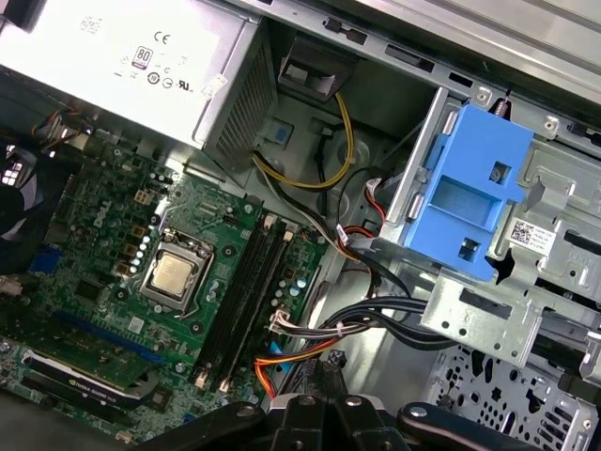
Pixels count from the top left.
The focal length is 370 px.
Prompt: how far away is the point at (177, 117) from the camera in this shot
Give it in millimetres. Roughly is fine.
Response: 201

Prompt: What depth would a depth sensor at the camera report for the point at (73, 146) in millimetres? Roughly is fine.
Response: 302

Prompt: I'd like the distance from the camera to the point at (528, 29). Give it in millimetres. Roughly is fine.
Response: 368

Prompt: I need to know which is nearer the camera, the point at (348, 421) or the point at (138, 195).
Response: point at (348, 421)

Prompt: What's farther from the viewpoint: the point at (219, 218) or the point at (123, 96)?
Response: point at (219, 218)

Prompt: Distance from the point at (123, 96) to the point at (138, 195) in millimetres? Roughly is fine.
Response: 143

Prompt: What's the 3D distance the point at (348, 421) to the point at (528, 29) in millimetres? Roughly is fine.
Response: 427

